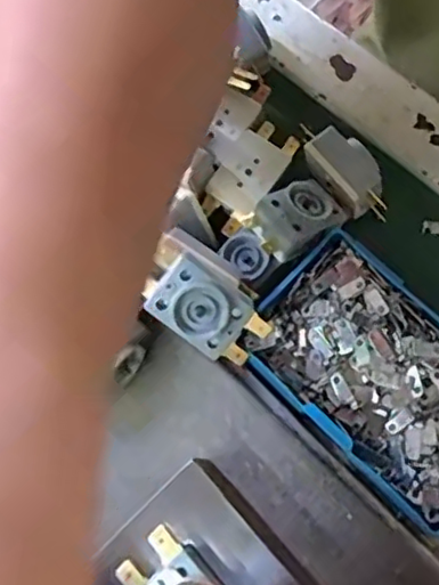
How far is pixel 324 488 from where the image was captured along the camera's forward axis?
0.269m

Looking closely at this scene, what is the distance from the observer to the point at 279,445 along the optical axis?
10.93 inches

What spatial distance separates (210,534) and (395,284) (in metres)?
0.126

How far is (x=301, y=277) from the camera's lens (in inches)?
11.91

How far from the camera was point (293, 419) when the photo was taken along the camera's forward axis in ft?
0.949

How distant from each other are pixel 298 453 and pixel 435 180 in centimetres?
14.6

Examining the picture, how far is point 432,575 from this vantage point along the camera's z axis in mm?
259

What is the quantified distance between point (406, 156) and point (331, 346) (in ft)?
0.342

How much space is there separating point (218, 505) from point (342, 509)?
0.170 feet

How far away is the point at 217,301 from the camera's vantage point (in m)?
0.277

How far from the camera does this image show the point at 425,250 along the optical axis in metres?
0.326

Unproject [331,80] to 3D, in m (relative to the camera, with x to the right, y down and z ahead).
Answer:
(0.059, -0.113, 0.347)

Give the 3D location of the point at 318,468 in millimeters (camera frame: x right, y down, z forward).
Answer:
(40, 68, 272)

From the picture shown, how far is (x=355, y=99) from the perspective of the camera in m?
0.341

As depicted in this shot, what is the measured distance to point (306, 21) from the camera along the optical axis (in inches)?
14.31

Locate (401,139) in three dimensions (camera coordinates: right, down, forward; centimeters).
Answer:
(9.2, -7.7, 32.9)

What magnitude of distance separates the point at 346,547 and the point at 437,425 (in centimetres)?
6.1
